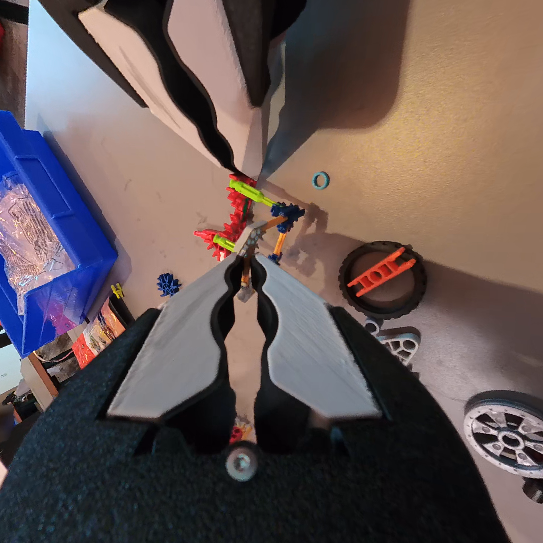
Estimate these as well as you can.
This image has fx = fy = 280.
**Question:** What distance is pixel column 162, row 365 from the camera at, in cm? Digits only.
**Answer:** 7.1

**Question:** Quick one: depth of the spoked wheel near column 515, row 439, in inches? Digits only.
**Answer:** 5.9

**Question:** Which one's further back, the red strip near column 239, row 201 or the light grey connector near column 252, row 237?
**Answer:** red strip

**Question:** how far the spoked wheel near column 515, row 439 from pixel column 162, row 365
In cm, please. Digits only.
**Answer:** 18.1

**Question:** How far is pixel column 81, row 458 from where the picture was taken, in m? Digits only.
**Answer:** 0.051

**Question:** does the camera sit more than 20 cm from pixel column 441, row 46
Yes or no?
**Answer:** No

